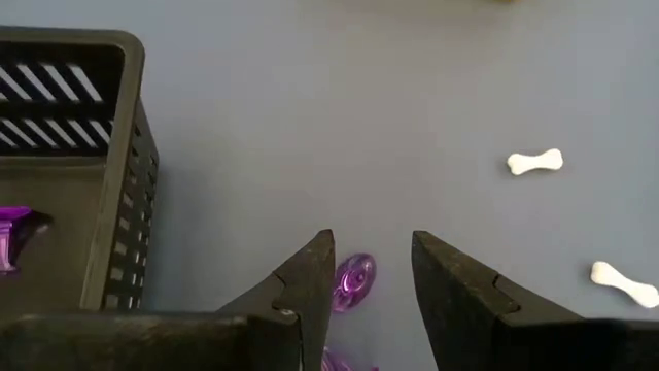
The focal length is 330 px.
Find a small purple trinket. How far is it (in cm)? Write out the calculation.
Pixel: (355, 271)
Edges: (352, 307), (357, 254)
Apparent size = √((357 - 352)² + (307 - 254)²) = 53 px
True size ≈ 2.0 cm
Depth = focal length × true size / apparent size = 330 × 2.0 / 53 = 12.5 cm
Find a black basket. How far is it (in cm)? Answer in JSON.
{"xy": [78, 154], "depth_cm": 12.6}
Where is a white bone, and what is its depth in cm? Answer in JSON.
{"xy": [522, 163], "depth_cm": 14.7}
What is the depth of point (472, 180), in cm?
14.6
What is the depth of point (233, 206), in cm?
13.2
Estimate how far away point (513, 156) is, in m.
0.148
